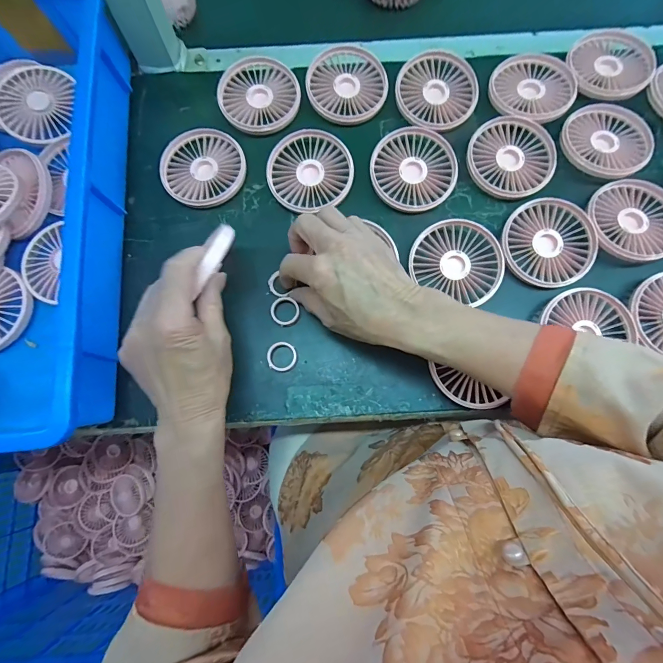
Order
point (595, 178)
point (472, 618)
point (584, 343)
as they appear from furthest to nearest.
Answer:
point (595, 178) → point (584, 343) → point (472, 618)

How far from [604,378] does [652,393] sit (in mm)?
25

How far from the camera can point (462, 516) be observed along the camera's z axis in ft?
0.670

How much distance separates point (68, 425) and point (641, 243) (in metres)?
0.519

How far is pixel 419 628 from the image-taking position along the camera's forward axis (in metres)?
0.165

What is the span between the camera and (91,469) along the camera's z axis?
77.4cm

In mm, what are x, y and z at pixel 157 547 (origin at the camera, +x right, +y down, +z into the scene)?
(-124, 153, 253)

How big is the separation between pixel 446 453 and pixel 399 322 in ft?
0.320

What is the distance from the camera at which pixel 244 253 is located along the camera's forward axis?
14.49 inches

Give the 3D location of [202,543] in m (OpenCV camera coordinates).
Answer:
(-0.094, 0.155, 0.262)

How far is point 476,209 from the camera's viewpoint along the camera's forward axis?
37.5cm

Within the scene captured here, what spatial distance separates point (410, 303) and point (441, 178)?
179mm

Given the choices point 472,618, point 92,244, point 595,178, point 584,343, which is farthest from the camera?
point 595,178

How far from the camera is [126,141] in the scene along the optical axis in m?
0.384

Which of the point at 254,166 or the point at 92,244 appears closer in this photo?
the point at 92,244

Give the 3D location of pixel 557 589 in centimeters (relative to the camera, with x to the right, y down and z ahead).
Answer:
(10.5, 11.9, 16.5)

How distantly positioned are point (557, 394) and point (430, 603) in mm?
158

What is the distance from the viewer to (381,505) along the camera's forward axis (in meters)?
0.227

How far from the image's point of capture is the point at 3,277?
1.113ft

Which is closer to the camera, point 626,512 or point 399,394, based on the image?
point 626,512

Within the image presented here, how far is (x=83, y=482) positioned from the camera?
2.520 feet

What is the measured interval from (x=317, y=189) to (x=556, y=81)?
0.291 meters

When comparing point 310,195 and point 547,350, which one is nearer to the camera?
point 547,350
